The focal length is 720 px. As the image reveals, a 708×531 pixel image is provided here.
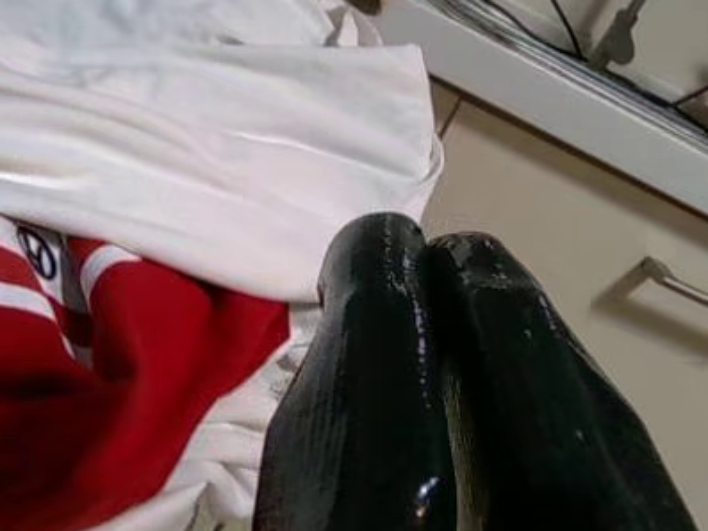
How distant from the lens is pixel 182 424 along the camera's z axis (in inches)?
7.01

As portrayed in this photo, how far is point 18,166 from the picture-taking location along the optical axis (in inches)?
6.95

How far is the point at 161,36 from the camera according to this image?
0.27 m

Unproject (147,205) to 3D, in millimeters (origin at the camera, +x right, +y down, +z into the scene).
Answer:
(-58, -17, 202)

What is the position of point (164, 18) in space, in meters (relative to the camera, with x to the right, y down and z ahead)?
(-0.074, -0.096, 0.274)

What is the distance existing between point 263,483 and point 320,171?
0.23 meters

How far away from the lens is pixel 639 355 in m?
0.60

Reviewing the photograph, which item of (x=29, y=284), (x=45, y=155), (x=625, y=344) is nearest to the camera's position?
(x=29, y=284)

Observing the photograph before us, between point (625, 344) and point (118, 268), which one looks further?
point (625, 344)

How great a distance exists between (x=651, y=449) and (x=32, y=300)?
12.3 cm

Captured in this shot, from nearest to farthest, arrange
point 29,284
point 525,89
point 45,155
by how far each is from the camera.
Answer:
point 29,284, point 45,155, point 525,89

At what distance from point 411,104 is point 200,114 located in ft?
0.37

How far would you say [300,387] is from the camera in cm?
7.0

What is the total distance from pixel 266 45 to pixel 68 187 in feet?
0.46

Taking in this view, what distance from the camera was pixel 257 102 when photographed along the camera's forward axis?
11.32 inches

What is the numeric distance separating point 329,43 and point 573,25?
72.7 cm

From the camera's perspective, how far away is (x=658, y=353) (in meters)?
0.60

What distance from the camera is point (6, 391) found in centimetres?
14.6

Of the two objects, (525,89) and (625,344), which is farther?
(625,344)

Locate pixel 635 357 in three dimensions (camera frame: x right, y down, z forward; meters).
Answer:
(0.229, 0.075, 0.597)

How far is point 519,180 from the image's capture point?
1.707 ft

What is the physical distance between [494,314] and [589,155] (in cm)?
47.1

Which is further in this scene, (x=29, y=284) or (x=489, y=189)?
(x=489, y=189)
